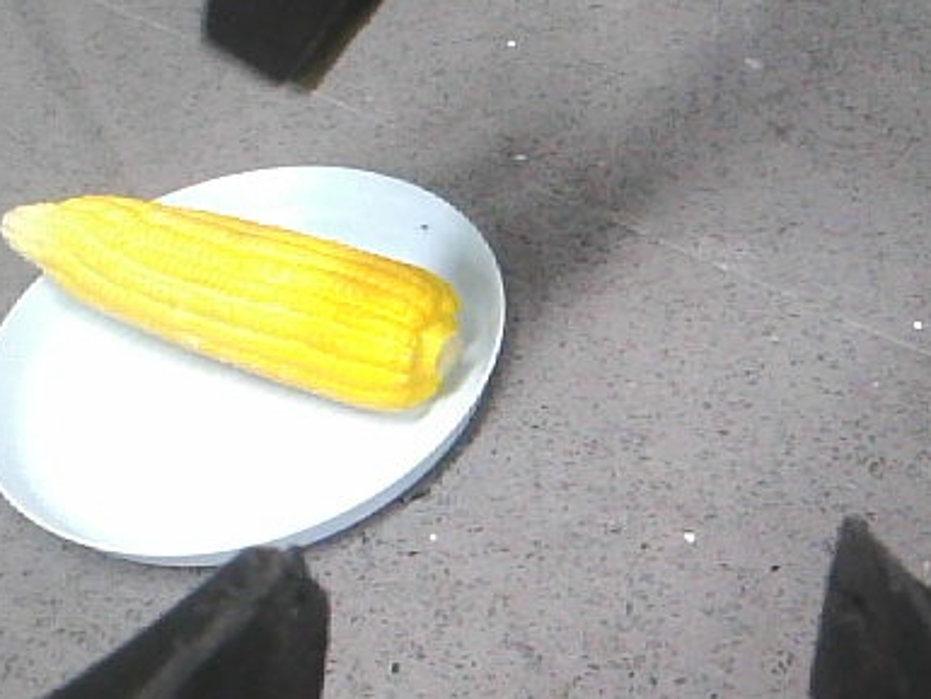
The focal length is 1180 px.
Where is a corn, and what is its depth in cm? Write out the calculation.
Pixel: (334, 320)
Endpoints: (207, 355), (248, 221)
Apparent span = √((248 - 207)² + (355 - 221)²) = 140 px
Real span ≈ 4.8 cm
Distance = focal length · real span / apparent span = 1180 · 4.8 / 140 = 40.5 cm
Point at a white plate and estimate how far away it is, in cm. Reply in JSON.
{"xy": [141, 448], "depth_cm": 40.7}
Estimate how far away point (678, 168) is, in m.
0.486
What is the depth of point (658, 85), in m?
0.526
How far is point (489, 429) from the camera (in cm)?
40.2
